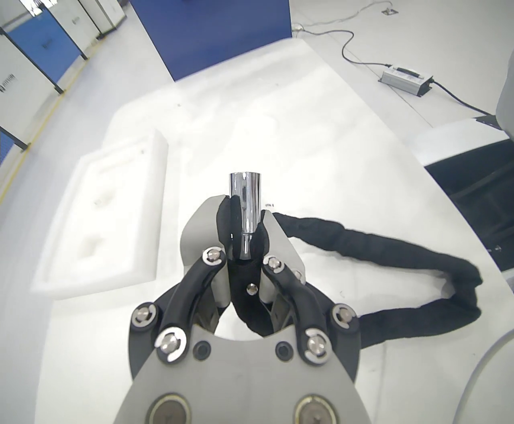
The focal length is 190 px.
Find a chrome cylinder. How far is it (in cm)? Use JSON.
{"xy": [245, 184], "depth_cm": 11.1}
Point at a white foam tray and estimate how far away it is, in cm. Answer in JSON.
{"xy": [102, 239], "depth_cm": 29.1}
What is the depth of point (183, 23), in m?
0.499
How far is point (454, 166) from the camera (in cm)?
48.0
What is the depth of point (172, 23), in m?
0.496
